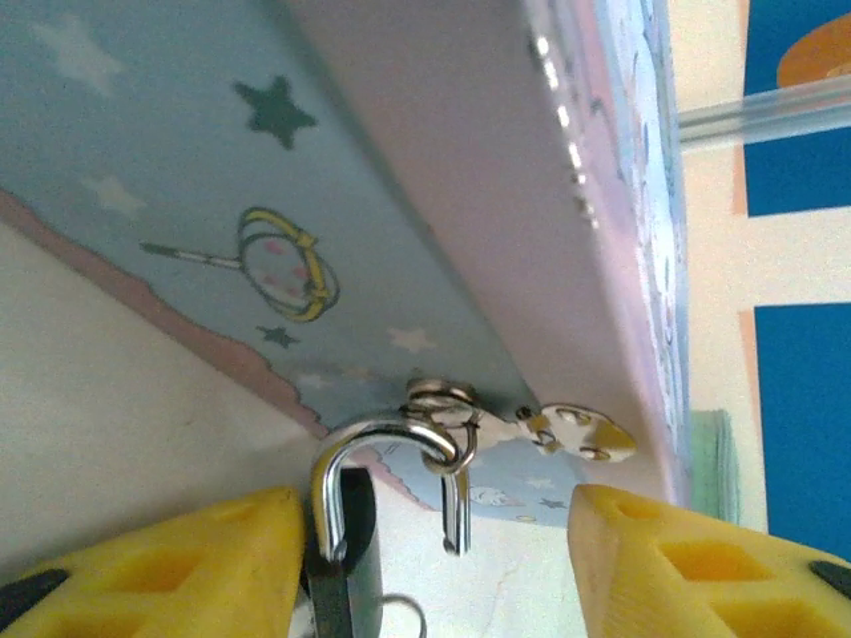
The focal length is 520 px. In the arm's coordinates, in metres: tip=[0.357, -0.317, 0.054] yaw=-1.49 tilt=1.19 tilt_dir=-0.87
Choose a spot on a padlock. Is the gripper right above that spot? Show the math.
Padlock: pixel (331, 512)
Spot straight below the gripper: (357, 504)
Offset right in the picture ≈ -0.010 m
Offset up in the picture ≈ 0.001 m
Picture right, in the arm's axes = (cos(yaw), sin(yaw)) = (cos(-1.49), sin(-1.49)) = (0.081, -0.997)
Picture up, in the arm's axes = (-sin(yaw), cos(yaw)) = (0.997, 0.081)
Move = offset right * picture right + offset up * picture up = -0.010 * (0.081, -0.997) + 0.001 * (0.997, 0.081) = (0.000, 0.010) m
Goal = tip + move = (0.357, -0.317) + (0.000, 0.010) = (0.357, -0.307) m
Length of the move = sqrt(0.000^2 + 0.010^2) = 0.010 m
Lined up (within 0.02 m)? 0.010 < 0.02, so yes
